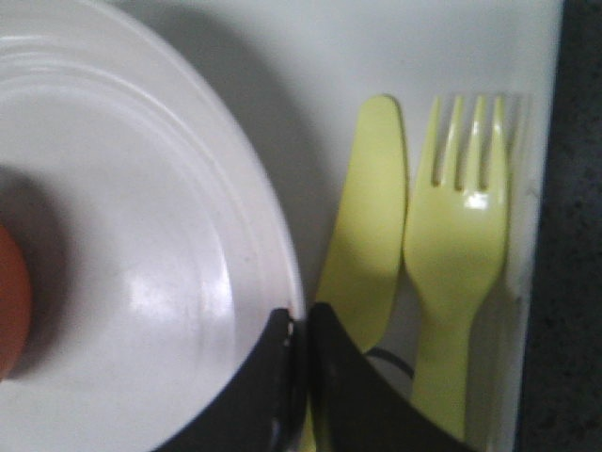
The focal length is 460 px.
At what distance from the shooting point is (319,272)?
13.9 centimetres

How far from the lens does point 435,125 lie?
12.9cm

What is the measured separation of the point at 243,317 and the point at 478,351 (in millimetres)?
67

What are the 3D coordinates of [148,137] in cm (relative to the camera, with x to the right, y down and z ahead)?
(-4.8, -2.5, 14.8)

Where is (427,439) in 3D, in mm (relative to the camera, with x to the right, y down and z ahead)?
(17, 30, 62)

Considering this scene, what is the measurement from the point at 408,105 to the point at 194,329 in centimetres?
9.5

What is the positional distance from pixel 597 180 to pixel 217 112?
0.104 m

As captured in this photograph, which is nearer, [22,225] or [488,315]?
[488,315]

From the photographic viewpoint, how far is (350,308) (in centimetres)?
13.3

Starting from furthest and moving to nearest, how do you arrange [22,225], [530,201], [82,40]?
1. [22,225]
2. [82,40]
3. [530,201]

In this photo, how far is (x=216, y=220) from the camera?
0.144m

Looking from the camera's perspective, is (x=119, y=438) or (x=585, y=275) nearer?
(x=585, y=275)

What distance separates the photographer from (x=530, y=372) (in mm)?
123

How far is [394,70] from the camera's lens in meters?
0.138

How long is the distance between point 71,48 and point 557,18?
138 millimetres

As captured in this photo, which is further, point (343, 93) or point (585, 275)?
point (343, 93)

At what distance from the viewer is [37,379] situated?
0.534 feet

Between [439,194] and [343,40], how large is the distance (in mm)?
57

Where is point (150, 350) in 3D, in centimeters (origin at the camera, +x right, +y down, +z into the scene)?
(-4.8, 4.4, 15.2)

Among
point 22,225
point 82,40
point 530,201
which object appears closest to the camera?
point 530,201

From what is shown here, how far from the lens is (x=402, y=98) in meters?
0.136

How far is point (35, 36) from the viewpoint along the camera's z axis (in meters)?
0.146

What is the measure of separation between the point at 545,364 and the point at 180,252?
0.110 m
